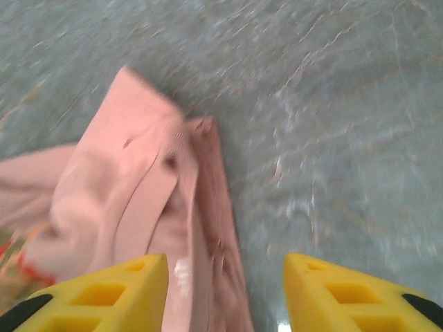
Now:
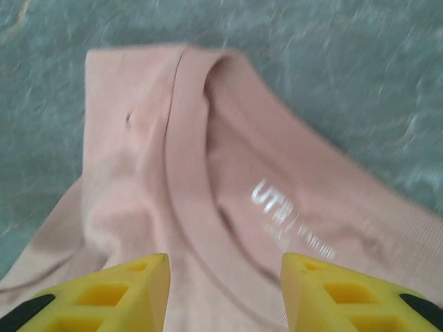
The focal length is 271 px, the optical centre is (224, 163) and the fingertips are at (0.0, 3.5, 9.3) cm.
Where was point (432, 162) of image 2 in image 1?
[300, 192]
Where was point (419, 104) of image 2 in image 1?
[278, 148]
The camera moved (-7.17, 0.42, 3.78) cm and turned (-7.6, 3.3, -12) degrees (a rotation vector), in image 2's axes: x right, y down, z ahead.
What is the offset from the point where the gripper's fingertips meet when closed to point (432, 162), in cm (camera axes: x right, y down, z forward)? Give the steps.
In image 1: (300, 192)
Lens distortion: small
Corrected for the turn = (300, 192) rotated by (7.6, -3.3, 12) degrees = (279, 169)
Disparity in x = 279 - 432 = -153 px
Pixels from centre = 279 - 224 = 55 px
Depth = (focal length * move right - pixels from centre * move ahead) / disparity = (271 * (-7.17) - 55 * 3.78) / (-153) = (-1943.07 - 207.9) / (-153) = -2150.97 / (-153) = 14.1 cm
Right of the camera ~ 11.0 cm
Down from the camera ~ -0.1 cm
From the fingertips = (right, down, depth) - fingertips = (11.0, -0.1, 14.1) - (0.0, 3.5, 9.3) = (11.0, -3.6, 4.8) cm
Between the fingers? no
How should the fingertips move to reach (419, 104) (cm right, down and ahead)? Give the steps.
In image 1: (278, 148)
Lens distortion: small
Corrected for the turn = (278, 148) rotated by (7.6, -3.3, 12) degrees = (268, 122)
Disparity in x = 268 - 419 = -151 px
Pixels from centre = 268 - 224 = 44 px
Depth = (focal length * move right - pixels from centre * move ahead) / disparity = (271 * (-7.17) - 44 * 3.78) / (-151) = (-1943.07 - 166.32) / (-151) = -2109.39 / (-151) = 14.0 cm
Right of the camera = (x - centre x) * depth / focal length = (419 - 224) * 14.0 / 271 = 10.1 cm
Down from the camera = (y - centre y) * depth / focal length = (104 - 163) * 14.0 / 271 = -3.0 cm
From the fingertips = (right, down, depth) - fingertips = (10.1, -3.0, 14.0) - (0.0, 3.5, 9.3) = (10.1, -6.5, 4.7) cm
Between the fingers? no
